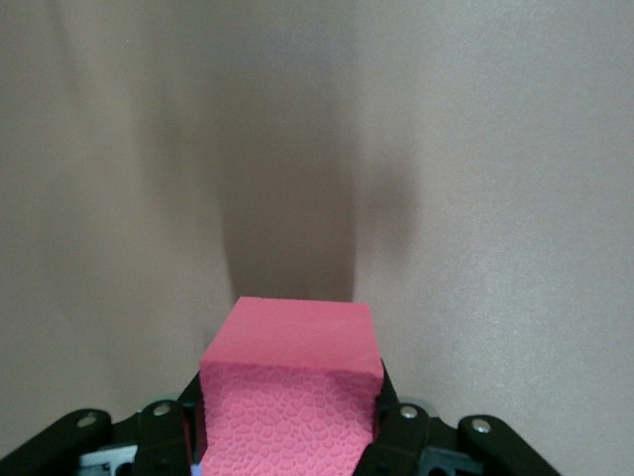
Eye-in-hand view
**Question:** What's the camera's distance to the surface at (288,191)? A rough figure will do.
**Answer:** 8 inches

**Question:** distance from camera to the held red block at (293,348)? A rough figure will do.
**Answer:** 5 inches

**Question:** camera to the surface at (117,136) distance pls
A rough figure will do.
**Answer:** 8 inches

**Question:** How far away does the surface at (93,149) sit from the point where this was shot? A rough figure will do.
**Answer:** 9 inches

